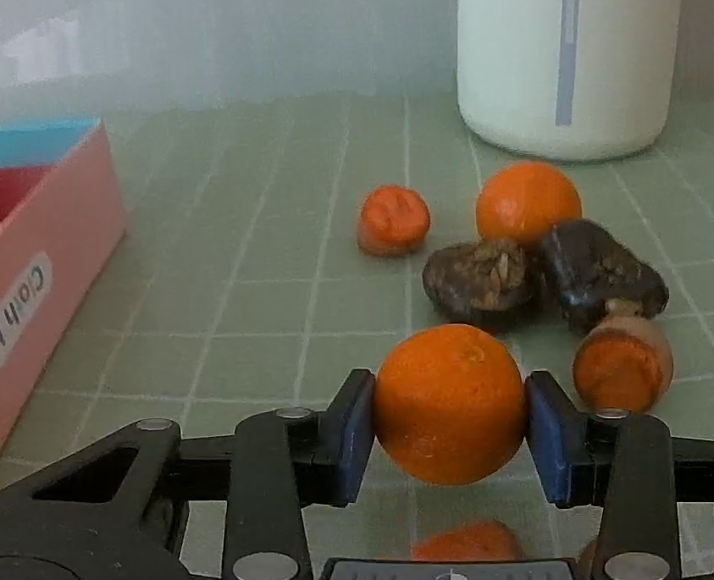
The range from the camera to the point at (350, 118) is 400 mm.
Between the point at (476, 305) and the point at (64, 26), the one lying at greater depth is the point at (64, 26).
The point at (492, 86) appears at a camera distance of 321 mm.
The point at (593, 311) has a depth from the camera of 196 mm.
